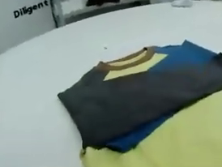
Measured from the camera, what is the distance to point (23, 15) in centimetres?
210.6

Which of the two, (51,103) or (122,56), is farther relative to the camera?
(122,56)

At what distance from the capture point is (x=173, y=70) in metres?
0.30

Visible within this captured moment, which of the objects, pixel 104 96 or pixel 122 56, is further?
pixel 122 56

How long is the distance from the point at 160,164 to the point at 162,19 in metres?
0.67

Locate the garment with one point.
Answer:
(146,87)

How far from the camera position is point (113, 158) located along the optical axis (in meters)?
0.18

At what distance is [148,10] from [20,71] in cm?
74.1

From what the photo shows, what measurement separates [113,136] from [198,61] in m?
0.24

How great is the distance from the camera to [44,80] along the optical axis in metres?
0.39

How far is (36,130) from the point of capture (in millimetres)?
252

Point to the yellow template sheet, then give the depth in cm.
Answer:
(220, 150), 15.3 cm

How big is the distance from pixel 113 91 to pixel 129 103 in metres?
0.04

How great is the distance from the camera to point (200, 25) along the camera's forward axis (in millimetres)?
562

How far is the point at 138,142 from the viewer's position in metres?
0.19

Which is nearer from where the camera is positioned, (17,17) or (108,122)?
(108,122)

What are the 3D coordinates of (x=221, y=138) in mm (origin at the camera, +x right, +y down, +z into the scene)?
(129, 64, 166)

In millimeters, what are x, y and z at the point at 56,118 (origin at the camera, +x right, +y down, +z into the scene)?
(-90, 54, 264)

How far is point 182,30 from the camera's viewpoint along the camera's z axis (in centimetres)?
52.6
